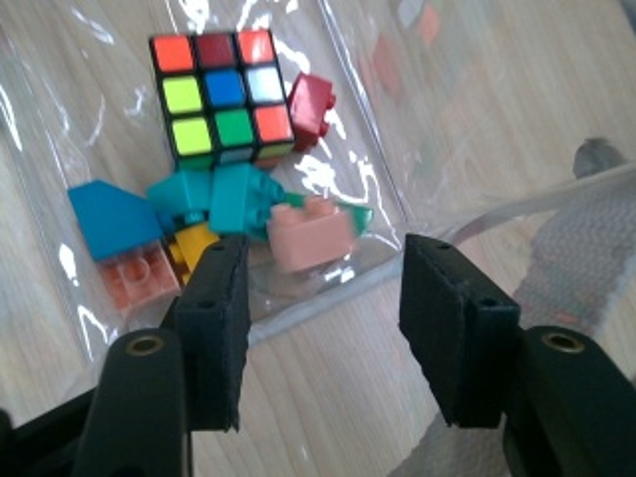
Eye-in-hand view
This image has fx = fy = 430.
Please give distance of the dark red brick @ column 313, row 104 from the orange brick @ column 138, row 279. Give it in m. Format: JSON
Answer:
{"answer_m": 0.123}
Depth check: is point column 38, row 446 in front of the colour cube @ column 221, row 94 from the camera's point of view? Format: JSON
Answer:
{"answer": true}
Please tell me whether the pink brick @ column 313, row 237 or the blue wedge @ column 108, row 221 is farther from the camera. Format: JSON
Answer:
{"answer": "pink brick"}
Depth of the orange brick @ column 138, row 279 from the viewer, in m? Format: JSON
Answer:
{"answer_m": 0.198}
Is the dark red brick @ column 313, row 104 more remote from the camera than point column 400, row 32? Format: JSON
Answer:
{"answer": false}
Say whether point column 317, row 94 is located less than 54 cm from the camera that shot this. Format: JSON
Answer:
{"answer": true}
